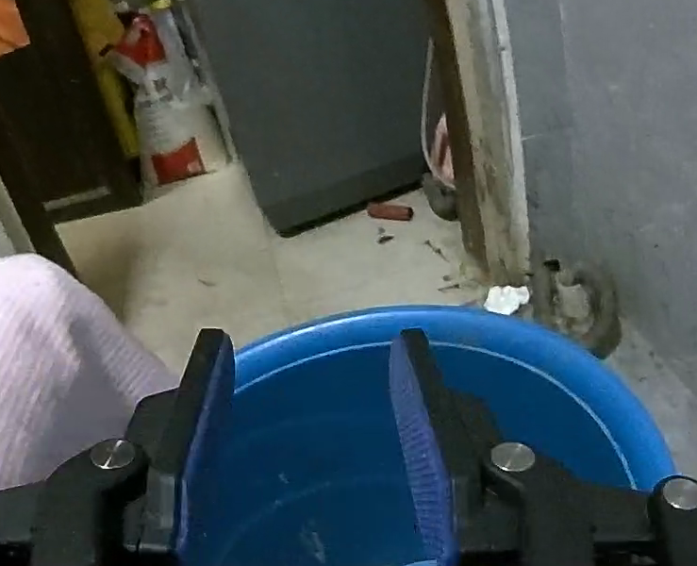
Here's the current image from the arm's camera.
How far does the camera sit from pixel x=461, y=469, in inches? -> Pixel x=461, y=469 sits about 3.3 inches away.
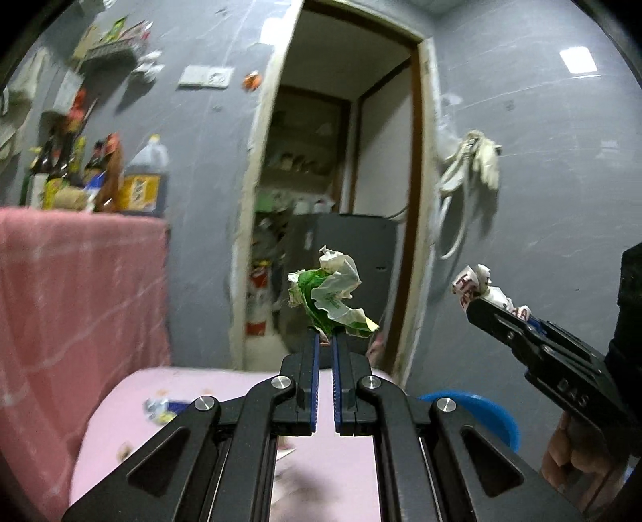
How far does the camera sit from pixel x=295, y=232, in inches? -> Pixel x=295, y=232 sits about 56.7 inches away.
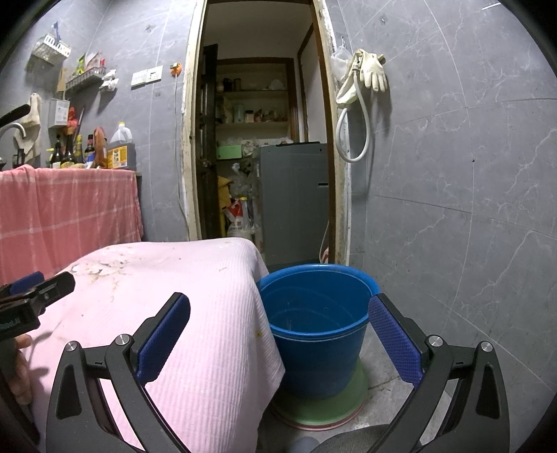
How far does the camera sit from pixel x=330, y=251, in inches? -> Pixel x=330, y=251 sits about 45.4 inches away.
